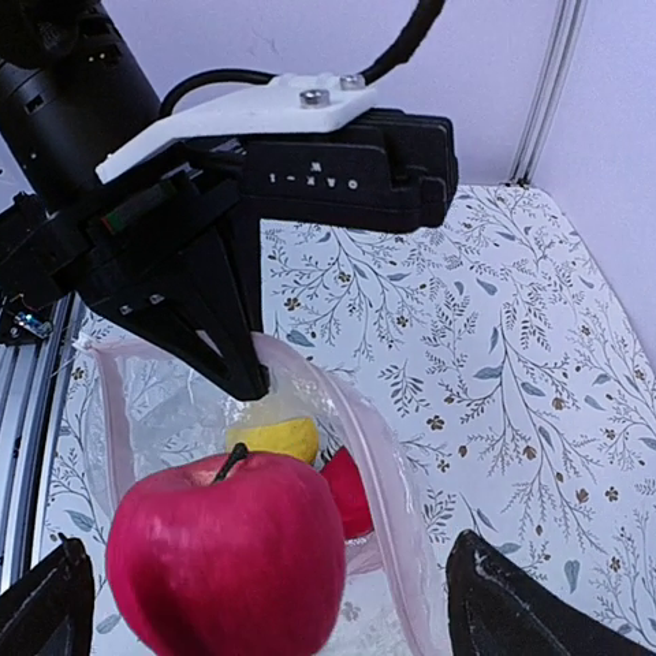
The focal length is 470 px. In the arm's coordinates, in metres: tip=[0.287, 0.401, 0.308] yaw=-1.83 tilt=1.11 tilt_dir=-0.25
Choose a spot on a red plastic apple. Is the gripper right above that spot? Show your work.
Red plastic apple: at (226, 561)
Where the gripper would land: (269, 568)
Offset right in the image ≈ -0.010 m
Offset up in the image ≈ 0.003 m
Image right, in the arm's axes = (cos(yaw), sin(yaw)) = (cos(-1.83), sin(-1.83)) = (-0.256, -0.967)
Image up, in the arm's axes = (-sin(yaw), cos(yaw)) = (0.967, -0.256)
Move = offset right × image right + offset up × image up = -0.010 × (-0.256, -0.967) + 0.003 × (0.967, -0.256) = (0.005, 0.009) m
New position = tip + move = (0.287, 0.401) + (0.005, 0.009) = (0.292, 0.410) m
Distance to move = √(0.005² + 0.009²) = 0.010 m
Lined up (within 0.02 m)? 0.010 < 0.02, so yes
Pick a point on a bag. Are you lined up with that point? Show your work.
Bag: at (156, 416)
Where the gripper would land: (269, 568)
Offset right in the image ≈ -0.112 m
Offset up in the image ≈ 0.191 m
Image right, in the arm's axes = (cos(yaw), sin(yaw)) = (cos(-1.83), sin(-1.83)) = (-0.256, -0.967)
Image up, in the arm's axes = (-sin(yaw), cos(yaw)) = (0.967, -0.256)
Move = offset right × image right + offset up × image up = -0.112 × (-0.256, -0.967) + 0.191 × (0.967, -0.256) = (0.213, 0.059) m
New position = tip + move = (0.287, 0.401) + (0.213, 0.059) = (0.500, 0.460) m
Distance to move = √(0.213² + 0.059²) = 0.221 m
Lined up (within 0.02 m)? 0.221 ≥ 0.02, so no
